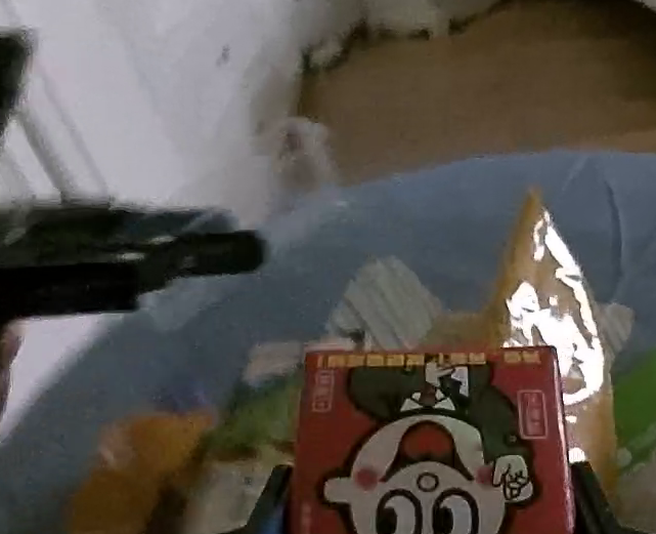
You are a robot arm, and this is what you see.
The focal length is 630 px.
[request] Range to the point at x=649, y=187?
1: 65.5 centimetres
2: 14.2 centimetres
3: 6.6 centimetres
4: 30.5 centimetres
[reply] 4
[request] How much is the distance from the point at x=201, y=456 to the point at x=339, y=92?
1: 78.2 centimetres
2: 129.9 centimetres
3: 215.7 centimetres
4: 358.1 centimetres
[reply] 3
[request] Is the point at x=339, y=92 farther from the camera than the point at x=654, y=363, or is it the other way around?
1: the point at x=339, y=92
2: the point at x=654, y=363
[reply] 1
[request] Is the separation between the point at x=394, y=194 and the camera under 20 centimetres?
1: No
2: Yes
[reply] 1
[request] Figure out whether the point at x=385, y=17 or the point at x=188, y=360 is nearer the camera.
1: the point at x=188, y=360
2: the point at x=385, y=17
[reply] 1
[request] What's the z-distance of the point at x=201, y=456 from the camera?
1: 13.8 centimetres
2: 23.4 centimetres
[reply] 2
